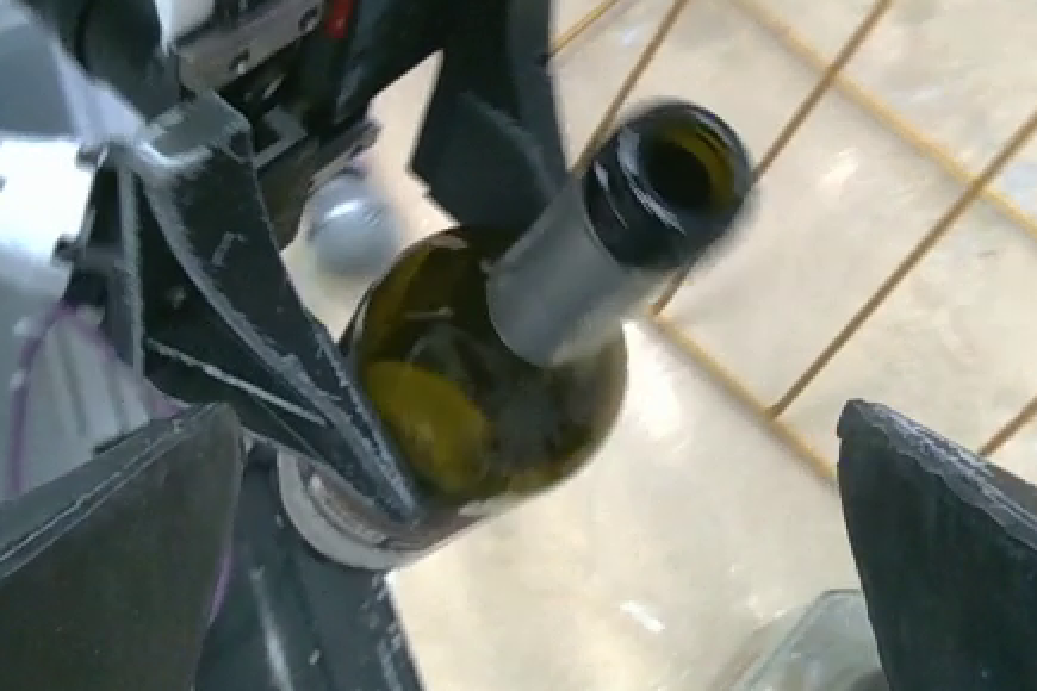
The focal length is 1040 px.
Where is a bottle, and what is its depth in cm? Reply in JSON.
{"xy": [654, 208], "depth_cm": 17.8}
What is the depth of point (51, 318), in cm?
60.3
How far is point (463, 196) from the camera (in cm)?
30.2
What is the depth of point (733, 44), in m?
0.645
